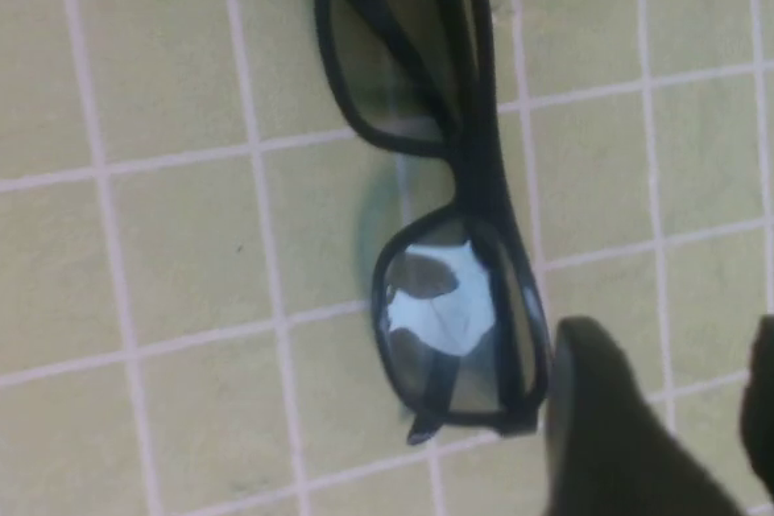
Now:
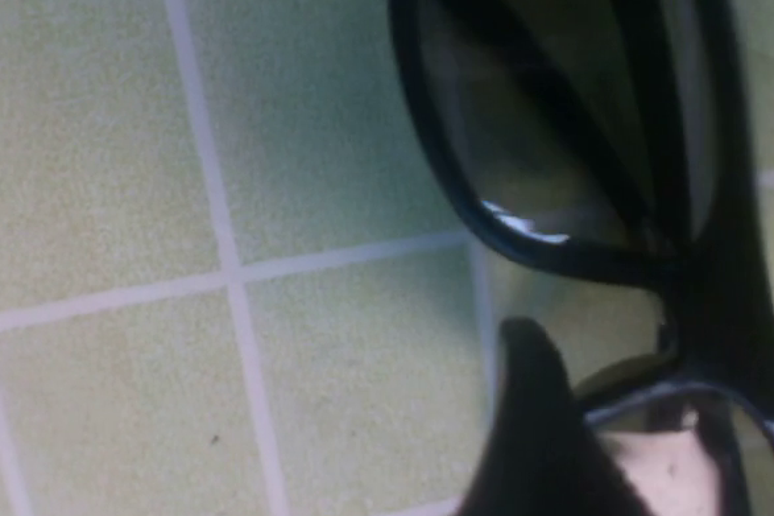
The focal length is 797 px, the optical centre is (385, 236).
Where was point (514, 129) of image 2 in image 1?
[422, 69]
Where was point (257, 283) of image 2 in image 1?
[269, 153]
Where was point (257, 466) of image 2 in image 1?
[265, 267]
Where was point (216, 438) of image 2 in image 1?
[241, 248]
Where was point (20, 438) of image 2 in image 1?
[124, 240]
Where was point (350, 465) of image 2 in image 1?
[321, 270]
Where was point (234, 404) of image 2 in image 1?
[253, 227]
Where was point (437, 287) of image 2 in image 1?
[375, 163]
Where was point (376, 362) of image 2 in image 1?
[338, 207]
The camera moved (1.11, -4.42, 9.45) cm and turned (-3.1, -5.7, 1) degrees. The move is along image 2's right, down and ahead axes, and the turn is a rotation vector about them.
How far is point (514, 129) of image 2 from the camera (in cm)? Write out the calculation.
In image 1: (422, 69)
Lens distortion: small
Without the rotation = (422, 69) rotated by (3.1, 5.7, -1) degrees = (500, 20)
Shift in y = 20 - 129 = -109 px
Pixels from centre = 20 - 236 = -216 px
Depth = (focal length * move down - pixels from centre * move ahead) / shift = (797 * (-4.42) - (-216) * 9.45) / (-109) = (-3522.74 - (-2041.2)) / (-109) = -1481.54 / (-109) = 13.6 cm
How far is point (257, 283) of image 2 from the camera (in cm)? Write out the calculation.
In image 1: (269, 153)
Lens distortion: small
Without the rotation = (269, 153) rotated by (3.1, 5.7, -1) degrees = (347, 111)
Shift in y = 111 - 283 = -172 px
Pixels from centre = 111 - 236 = -125 px
Depth = (focal length * move down - pixels from centre * move ahead) / shift = (797 * (-4.42) - (-125) * 9.45) / (-172) = (-3522.74 - (-1181.25)) / (-172) = -2341.49 / (-172) = 13.6 cm
